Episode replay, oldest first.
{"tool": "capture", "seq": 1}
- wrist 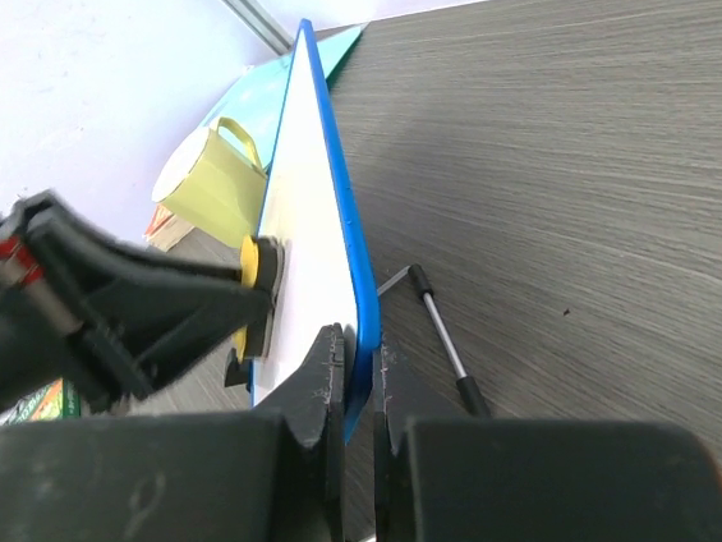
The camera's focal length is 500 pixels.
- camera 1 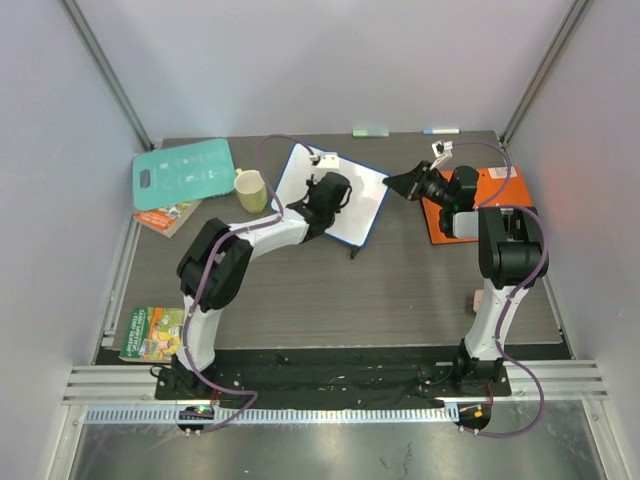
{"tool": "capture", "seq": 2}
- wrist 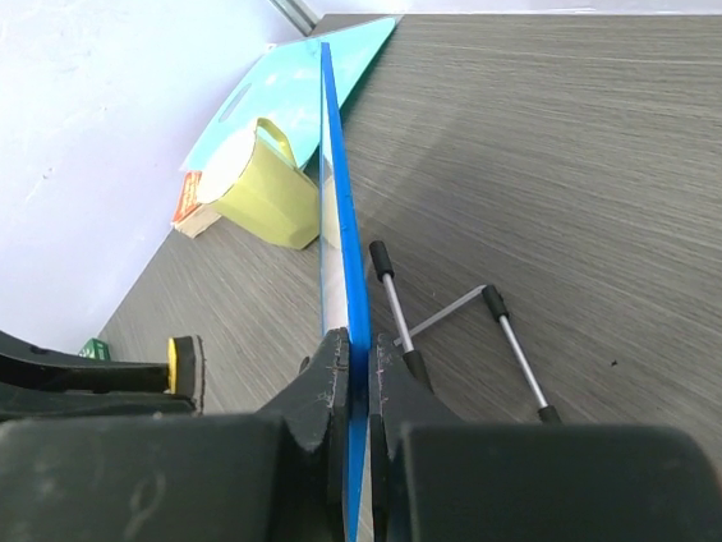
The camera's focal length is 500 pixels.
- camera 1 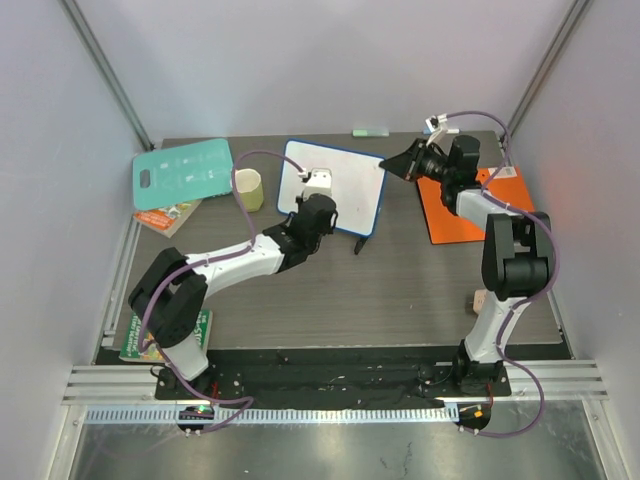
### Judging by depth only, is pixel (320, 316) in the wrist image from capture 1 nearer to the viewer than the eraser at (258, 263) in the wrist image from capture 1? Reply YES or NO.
YES

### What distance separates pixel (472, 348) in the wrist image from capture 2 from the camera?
about 34.0cm

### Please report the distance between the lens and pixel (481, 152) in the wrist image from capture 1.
about 35.8cm

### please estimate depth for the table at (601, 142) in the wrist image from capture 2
about 34.6cm

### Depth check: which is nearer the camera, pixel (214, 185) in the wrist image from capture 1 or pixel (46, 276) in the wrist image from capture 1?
pixel (46, 276) in the wrist image from capture 1

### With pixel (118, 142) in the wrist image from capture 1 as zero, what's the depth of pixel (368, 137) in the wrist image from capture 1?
about -28.9cm

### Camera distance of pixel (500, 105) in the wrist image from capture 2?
about 42.9cm

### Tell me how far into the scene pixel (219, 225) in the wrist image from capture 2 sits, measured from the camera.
about 67.9cm

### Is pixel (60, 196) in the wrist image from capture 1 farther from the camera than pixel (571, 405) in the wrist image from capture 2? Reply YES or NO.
YES

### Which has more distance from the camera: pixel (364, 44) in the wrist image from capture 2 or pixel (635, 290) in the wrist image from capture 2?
pixel (364, 44) in the wrist image from capture 2

